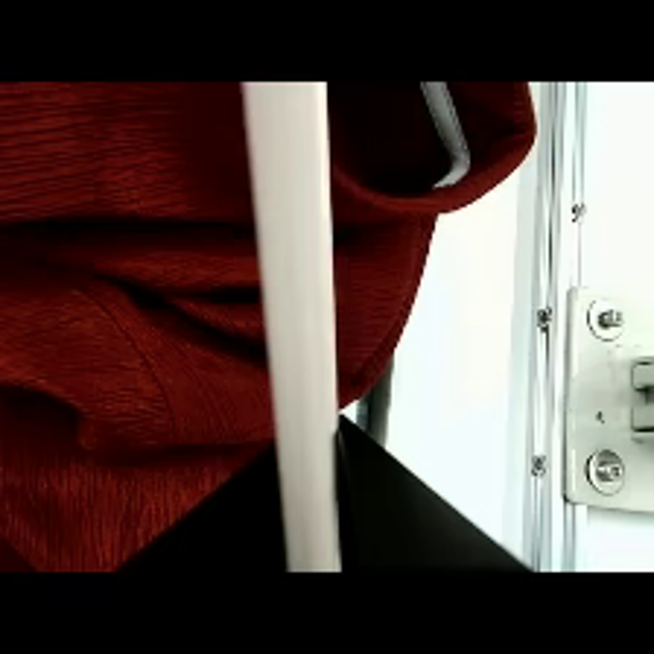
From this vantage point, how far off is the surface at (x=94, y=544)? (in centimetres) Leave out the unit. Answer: 21.3
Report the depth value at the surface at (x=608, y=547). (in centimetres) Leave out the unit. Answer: 32.2
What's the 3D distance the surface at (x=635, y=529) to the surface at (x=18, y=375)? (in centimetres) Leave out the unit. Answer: 28.2
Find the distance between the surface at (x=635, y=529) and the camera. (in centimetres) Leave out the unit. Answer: 33.0
